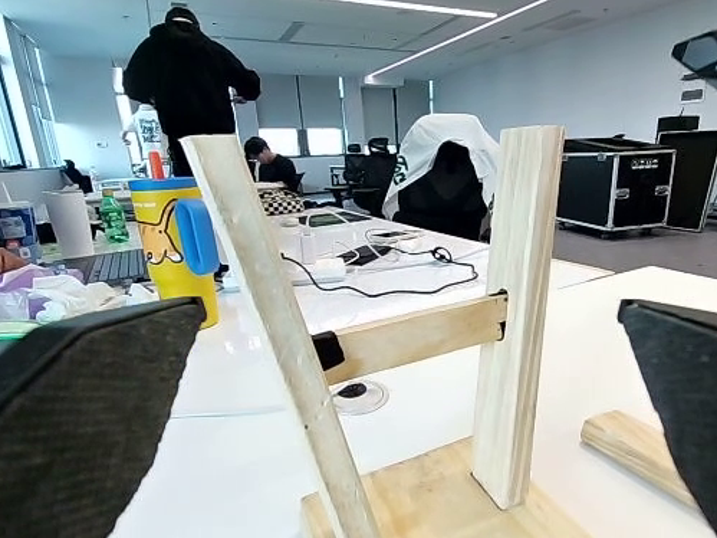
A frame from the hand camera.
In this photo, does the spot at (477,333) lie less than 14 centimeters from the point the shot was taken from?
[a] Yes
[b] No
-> [b] No
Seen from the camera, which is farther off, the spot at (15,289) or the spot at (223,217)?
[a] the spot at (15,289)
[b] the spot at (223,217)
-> [a] the spot at (15,289)
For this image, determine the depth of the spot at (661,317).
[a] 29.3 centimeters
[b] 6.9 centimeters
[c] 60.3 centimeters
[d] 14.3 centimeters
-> [b] 6.9 centimeters
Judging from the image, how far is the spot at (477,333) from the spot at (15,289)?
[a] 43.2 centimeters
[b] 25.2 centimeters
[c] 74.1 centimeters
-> [c] 74.1 centimeters
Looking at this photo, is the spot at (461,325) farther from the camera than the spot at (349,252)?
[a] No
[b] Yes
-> [a] No
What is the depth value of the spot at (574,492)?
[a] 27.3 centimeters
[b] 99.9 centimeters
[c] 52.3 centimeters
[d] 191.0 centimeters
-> [a] 27.3 centimeters
